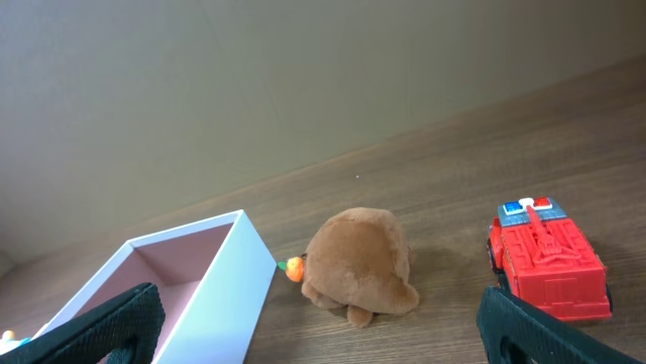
> Which way in the image should the brown plush be dragged so it ends up nearer the red fire truck, right or left? Answer in JSON.
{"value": "right"}
> If this photo were mirrored side-to-side, on which side of centre would the red fire truck be: left or right? Answer in JSON.
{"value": "left"}
